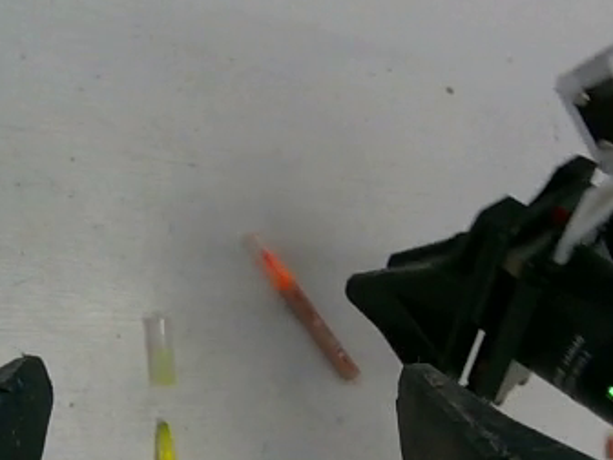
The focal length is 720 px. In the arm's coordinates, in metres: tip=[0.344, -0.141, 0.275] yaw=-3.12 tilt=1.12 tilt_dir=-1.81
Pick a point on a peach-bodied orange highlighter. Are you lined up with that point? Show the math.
Peach-bodied orange highlighter: pixel (278, 272)
Where the gripper would land, going straight down: (5, 402)
Error right in the picture ≈ 0.158 m
Error up in the picture ≈ 0.083 m
Picture right, in the arm's axes = (cos(yaw), sin(yaw)) = (cos(-3.12), sin(-3.12)) = (-1.000, -0.022)
Picture up, in the arm's axes = (-sin(yaw), cos(yaw)) = (0.022, -1.000)
Move = error right × picture right + error up × picture up = 0.158 × (-1.000, -0.022) + 0.083 × (0.022, -1.000) = (-0.156, -0.086) m
New position = tip + move = (0.344, -0.141) + (-0.156, -0.086) = (0.188, -0.227) m
Length of the move = √((-0.156)² + (-0.086)²) = 0.178 m
Lined up (within 0.02 m)? 0.178 ≥ 0.02, so no
